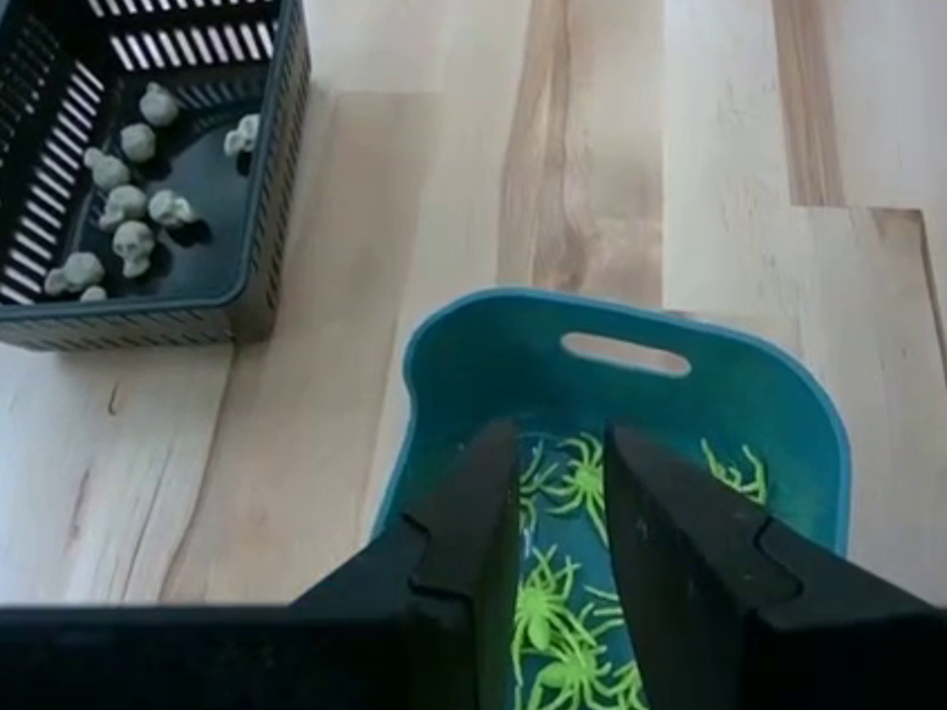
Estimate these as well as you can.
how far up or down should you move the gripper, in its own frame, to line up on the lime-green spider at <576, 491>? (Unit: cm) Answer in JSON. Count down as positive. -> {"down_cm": 5.9}
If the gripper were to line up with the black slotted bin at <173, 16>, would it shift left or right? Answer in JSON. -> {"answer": "left"}
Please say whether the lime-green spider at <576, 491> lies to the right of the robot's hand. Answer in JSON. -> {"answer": true}
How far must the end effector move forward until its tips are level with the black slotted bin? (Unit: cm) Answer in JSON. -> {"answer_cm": 21.3}
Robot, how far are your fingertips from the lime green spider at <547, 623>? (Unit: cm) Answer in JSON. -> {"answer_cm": 10.0}
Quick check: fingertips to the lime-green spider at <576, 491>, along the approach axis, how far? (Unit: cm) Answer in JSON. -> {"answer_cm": 8.3}
